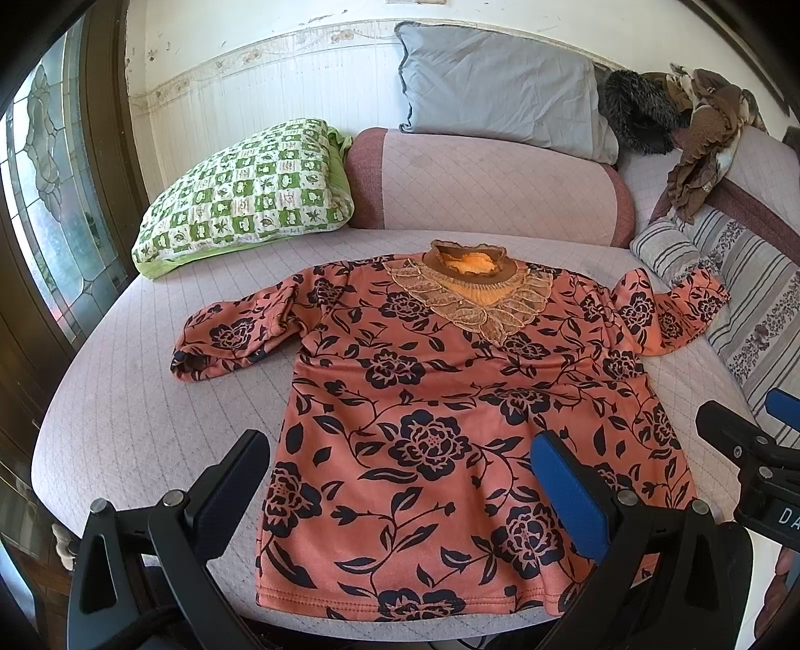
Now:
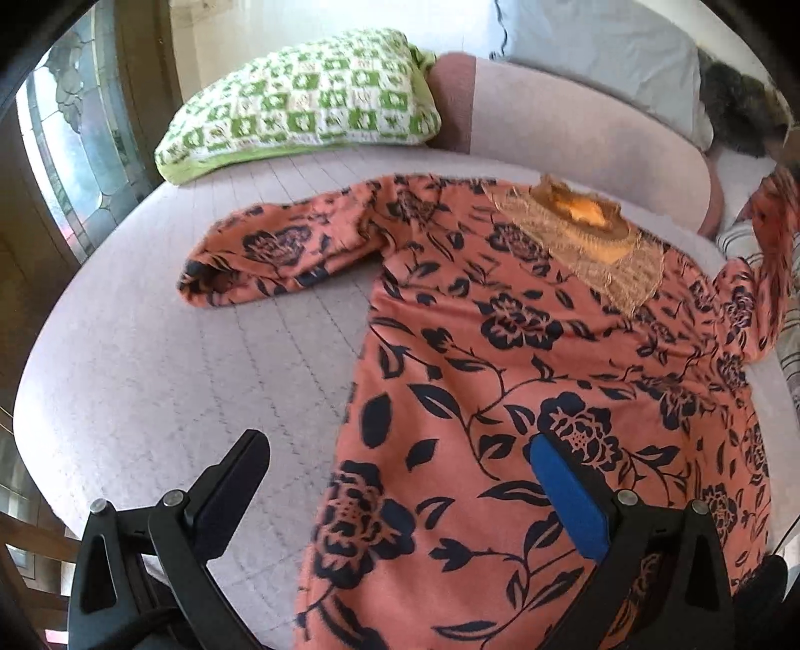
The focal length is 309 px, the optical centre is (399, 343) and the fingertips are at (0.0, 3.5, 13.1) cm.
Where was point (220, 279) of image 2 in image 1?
[198, 362]
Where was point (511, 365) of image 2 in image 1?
[383, 398]
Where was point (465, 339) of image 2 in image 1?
[354, 385]
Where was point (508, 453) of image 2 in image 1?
[376, 451]
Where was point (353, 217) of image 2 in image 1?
[277, 313]
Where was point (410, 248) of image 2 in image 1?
[318, 329]
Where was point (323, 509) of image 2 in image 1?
[267, 491]
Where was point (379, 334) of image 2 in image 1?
[297, 389]
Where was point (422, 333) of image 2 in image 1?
[324, 385]
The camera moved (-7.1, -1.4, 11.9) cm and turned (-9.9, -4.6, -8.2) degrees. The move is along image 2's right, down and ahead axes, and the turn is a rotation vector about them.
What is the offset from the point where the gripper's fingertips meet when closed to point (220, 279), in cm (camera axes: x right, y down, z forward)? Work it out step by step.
In image 1: (198, 362)
Lens distortion: too large to triangulate
Estimated depth ≈ 22.6 cm
Right of the camera ≈ -15.3 cm
Down from the camera ≈ -5.4 cm
From the fingertips = (right, down, depth) − fingertips = (-15.3, -5.4, 22.6) − (0.0, 3.5, 13.1) = (-15.3, -8.9, 9.5) cm
Between the fingers? no
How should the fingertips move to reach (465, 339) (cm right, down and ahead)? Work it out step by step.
In image 1: (354, 385)
Lens distortion: small
Corrected for the turn = (354, 385) rotated by (9.9, 4.6, 8.2) degrees = (378, 326)
Parallax in x = 378 − 465 = -87 px
Pixels from centre = 378 − 399 = -21 px
Depth = (focal length × move right − pixels from centre × move ahead) / parallax = (309 × (-7.1) − (-21) × 11.9) / (-87) = (-2193.9 − (-249.9)) / (-87) = -1944 / (-87) = 22.3 cm
Right of the camera = (x − centre x) × depth / focal length = (465 − 399) × 22.3 / 309 = 4.8 cm
Down from the camera = (y − centre y) × depth / focal length = (339 − 343) × 22.3 / 309 = -0.3 cm
From the fingertips = (right, down, depth) − fingertips = (4.8, -0.3, 22.3) − (0.0, 3.5, 13.1) = (4.8, -3.8, 9.2) cm
Between the fingers? no
